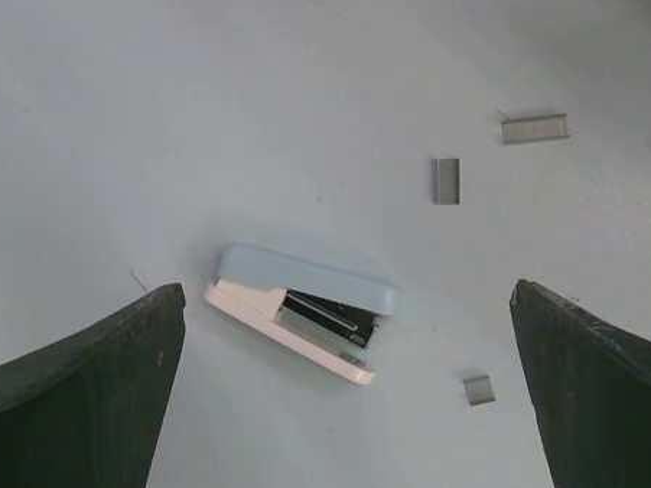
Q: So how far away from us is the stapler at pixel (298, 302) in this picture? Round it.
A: approximately 30 cm
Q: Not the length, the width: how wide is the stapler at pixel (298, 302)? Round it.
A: approximately 5 cm
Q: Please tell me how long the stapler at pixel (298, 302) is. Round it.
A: approximately 9 cm
